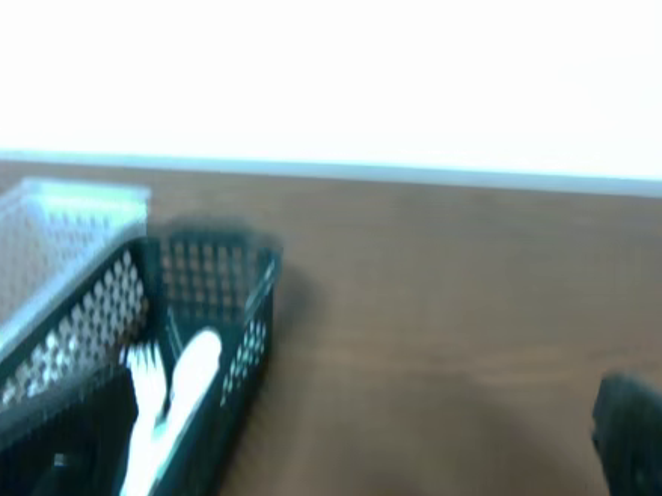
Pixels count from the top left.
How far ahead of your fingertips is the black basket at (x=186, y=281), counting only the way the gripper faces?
About 271 millimetres.
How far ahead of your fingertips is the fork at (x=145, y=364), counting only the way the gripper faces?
About 212 millimetres.
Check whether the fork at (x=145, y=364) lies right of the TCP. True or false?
False.
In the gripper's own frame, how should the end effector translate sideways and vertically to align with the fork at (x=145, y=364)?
160 millimetres to the left, then 170 millimetres down.
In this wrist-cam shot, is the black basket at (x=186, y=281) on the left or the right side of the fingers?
Left.
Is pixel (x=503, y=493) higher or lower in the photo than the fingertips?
Lower.
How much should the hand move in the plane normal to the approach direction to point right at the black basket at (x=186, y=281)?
144 millimetres to the left, then 134 millimetres down.
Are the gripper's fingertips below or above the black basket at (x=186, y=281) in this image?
Below.
